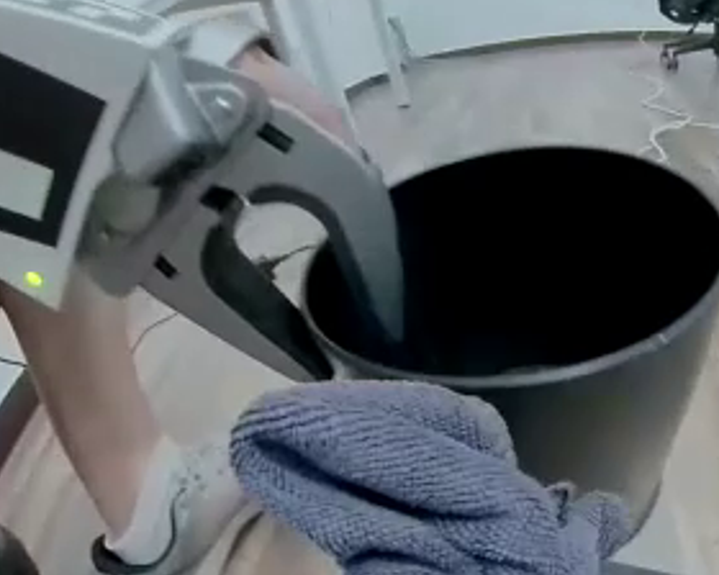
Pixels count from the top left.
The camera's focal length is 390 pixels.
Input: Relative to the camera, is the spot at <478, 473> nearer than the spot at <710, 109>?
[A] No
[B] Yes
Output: [B] Yes
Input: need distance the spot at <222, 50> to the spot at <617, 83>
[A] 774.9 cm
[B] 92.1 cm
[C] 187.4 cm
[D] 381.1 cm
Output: [C] 187.4 cm
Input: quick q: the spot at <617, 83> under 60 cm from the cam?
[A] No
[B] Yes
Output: [A] No
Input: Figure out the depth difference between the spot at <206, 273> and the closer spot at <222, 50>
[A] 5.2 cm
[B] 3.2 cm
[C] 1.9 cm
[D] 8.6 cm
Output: [B] 3.2 cm
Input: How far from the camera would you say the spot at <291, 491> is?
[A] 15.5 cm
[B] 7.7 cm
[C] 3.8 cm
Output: [B] 7.7 cm
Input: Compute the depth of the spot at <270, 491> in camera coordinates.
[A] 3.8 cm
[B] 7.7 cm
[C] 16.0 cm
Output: [B] 7.7 cm
